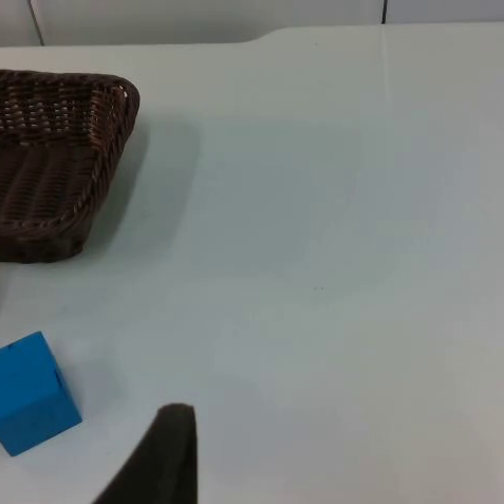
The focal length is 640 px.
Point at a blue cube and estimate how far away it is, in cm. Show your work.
Pixel: (24, 393)
Endpoints: (0, 347), (43, 440)
Apparent span = √((43 - 0)² + (440 - 347)²) = 102 px
Real span ≈ 6.6 cm
Depth = focal length · real span / apparent span = 640 · 6.6 / 102 = 41.4 cm
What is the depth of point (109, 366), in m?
0.457
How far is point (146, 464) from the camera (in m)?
0.090
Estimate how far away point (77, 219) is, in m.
0.469
